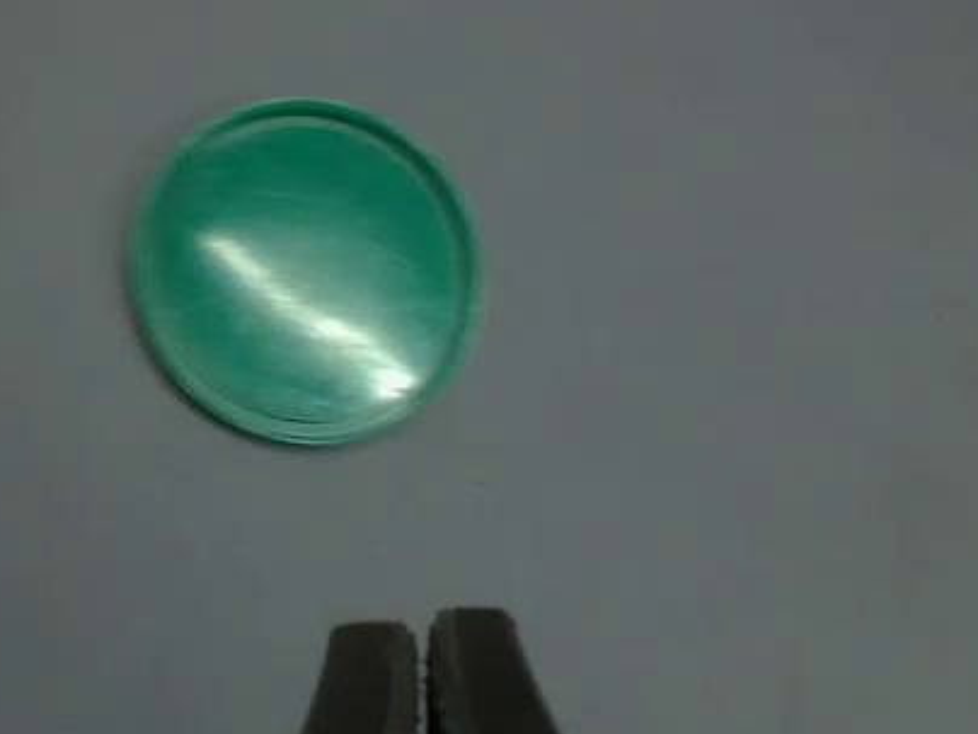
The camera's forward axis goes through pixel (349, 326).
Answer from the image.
Report the vector from the camera to the green lid as three numbers in millimeters, with axes x right, y down, z forward. (-12, -14, 369)
